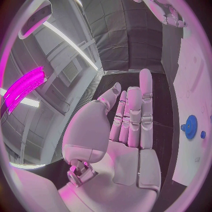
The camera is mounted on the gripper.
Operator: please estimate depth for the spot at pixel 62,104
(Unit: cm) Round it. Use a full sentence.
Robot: The spot at pixel 62,104 sits 175 cm from the camera.
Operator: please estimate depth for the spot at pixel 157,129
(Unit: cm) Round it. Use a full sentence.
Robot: The spot at pixel 157,129 sits 60 cm from the camera.
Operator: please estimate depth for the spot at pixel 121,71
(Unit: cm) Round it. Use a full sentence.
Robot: The spot at pixel 121,71 sits 123 cm from the camera.
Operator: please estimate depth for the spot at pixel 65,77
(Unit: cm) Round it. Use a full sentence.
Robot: The spot at pixel 65,77 sits 161 cm from the camera.
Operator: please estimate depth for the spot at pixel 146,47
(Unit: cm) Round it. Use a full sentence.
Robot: The spot at pixel 146,47 sits 73 cm from the camera.
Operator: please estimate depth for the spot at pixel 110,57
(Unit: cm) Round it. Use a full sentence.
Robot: The spot at pixel 110,57 sits 107 cm from the camera.
